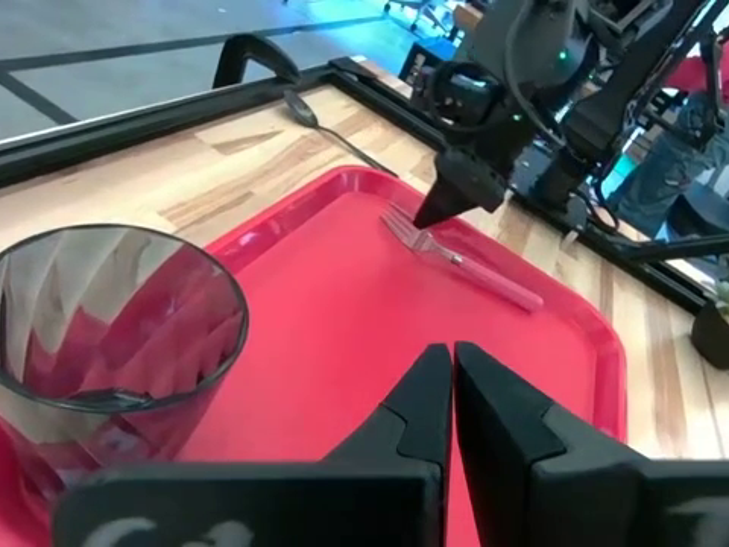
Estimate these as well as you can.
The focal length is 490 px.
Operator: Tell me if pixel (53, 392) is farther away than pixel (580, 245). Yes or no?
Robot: no
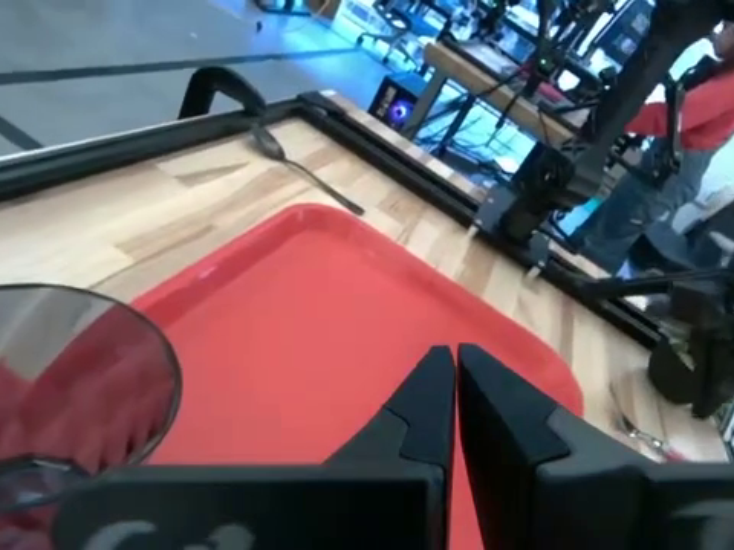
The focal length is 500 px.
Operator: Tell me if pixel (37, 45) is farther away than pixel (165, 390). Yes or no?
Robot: yes
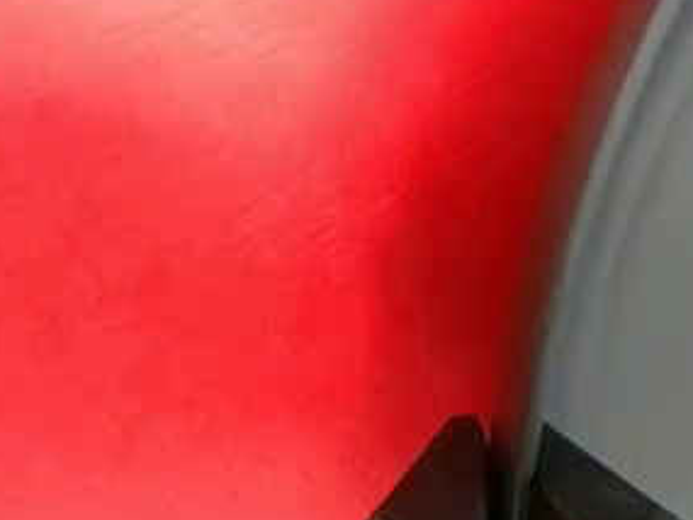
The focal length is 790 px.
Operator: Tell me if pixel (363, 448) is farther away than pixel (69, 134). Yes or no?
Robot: yes
